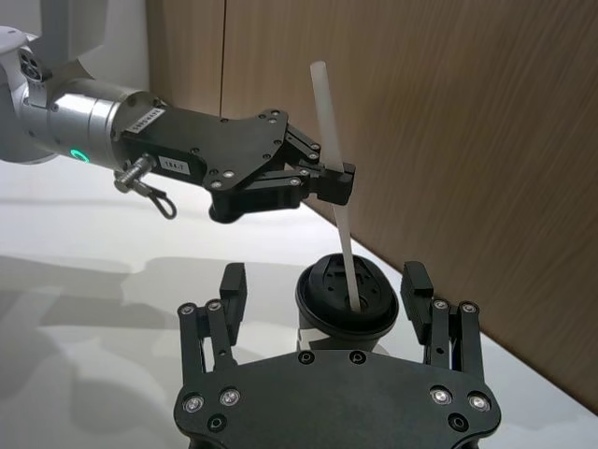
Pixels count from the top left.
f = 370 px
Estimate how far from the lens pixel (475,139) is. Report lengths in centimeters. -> Estimated at 38.4 cm.
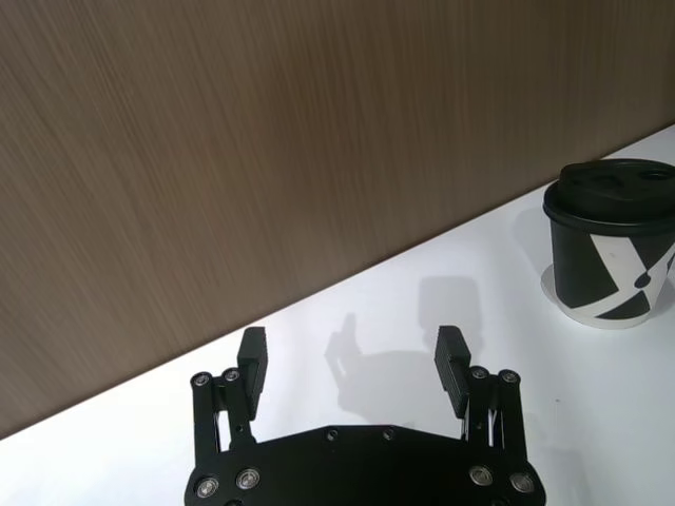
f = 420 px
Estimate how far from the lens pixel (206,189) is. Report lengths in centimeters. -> Estimated at 33.7 cm.
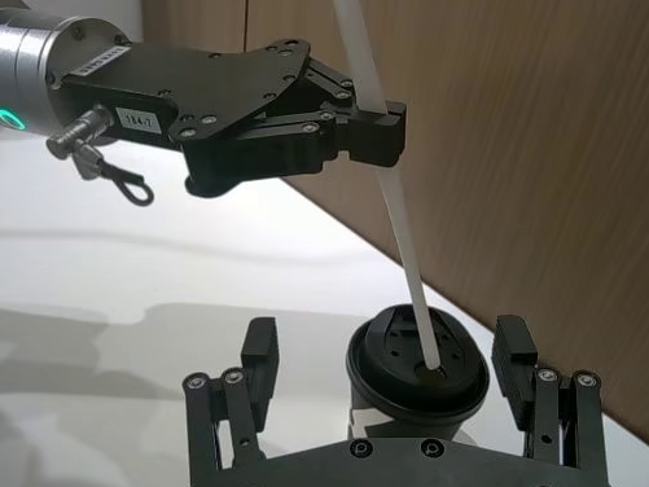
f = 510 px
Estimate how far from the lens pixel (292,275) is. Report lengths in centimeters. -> Estimated at 53.6 cm.
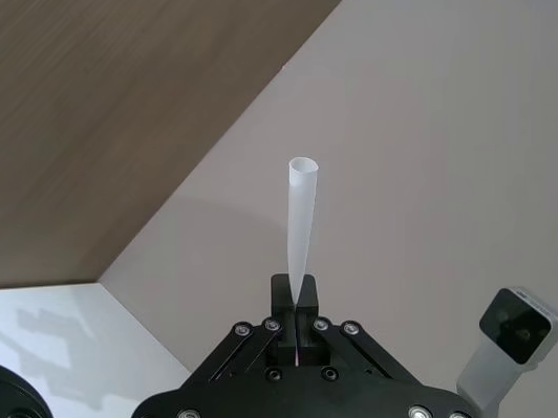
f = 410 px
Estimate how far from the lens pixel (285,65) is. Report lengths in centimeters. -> Estimated at 67.1 cm.
